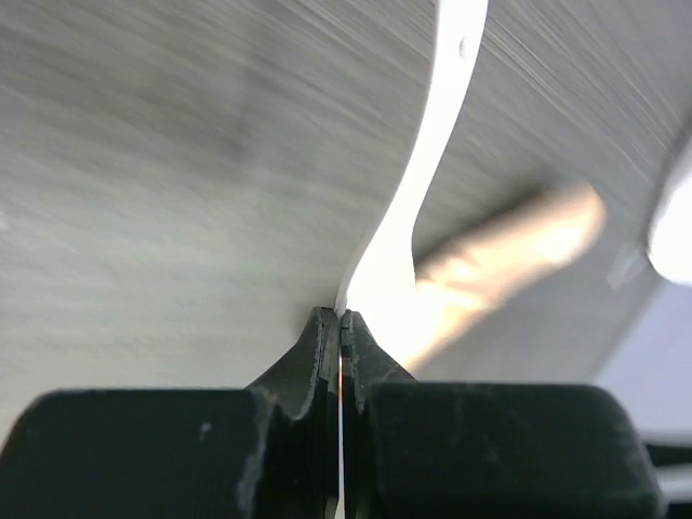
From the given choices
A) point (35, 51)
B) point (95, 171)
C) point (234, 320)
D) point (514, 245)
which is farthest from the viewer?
point (514, 245)

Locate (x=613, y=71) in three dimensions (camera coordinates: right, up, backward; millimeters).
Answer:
(200, 142, -315)

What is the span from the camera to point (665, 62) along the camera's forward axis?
0.345 metres

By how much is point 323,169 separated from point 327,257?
2.21 inches

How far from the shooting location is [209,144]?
0.183 m

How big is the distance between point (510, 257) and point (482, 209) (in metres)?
0.046

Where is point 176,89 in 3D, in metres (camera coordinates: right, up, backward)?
(-0.067, 0.068, -0.165)

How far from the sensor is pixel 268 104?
188 millimetres

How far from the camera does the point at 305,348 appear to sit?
0.100 m

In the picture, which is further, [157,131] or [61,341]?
[61,341]

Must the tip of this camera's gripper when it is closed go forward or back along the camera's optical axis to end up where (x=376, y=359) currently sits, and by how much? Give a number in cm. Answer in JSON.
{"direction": "back", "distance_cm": 5.6}

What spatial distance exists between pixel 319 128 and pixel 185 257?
0.090 m

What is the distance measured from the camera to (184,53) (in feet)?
0.527

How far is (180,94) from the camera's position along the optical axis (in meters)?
0.167

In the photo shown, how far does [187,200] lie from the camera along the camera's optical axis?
19.0 cm

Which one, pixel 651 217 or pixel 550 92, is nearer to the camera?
pixel 550 92

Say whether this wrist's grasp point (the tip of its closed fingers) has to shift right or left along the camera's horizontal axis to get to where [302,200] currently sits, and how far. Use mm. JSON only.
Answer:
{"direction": "left", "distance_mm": 20}

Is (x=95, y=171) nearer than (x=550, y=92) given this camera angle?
Yes

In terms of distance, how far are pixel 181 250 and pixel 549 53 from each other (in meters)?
0.253

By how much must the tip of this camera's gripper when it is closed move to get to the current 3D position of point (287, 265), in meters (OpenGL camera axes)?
(-0.030, 0.016, -0.090)

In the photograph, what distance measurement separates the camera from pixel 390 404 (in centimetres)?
3.4

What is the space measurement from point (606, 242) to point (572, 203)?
17.6cm

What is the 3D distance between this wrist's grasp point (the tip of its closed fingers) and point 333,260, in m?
0.110

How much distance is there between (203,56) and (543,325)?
1.500ft

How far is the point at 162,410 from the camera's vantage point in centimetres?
3.3

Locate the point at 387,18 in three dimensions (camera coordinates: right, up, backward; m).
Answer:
(0.019, 0.114, -0.198)

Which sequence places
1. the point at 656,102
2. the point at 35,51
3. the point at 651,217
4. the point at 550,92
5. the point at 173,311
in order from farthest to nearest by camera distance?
the point at 651,217 → the point at 656,102 → the point at 550,92 → the point at 173,311 → the point at 35,51
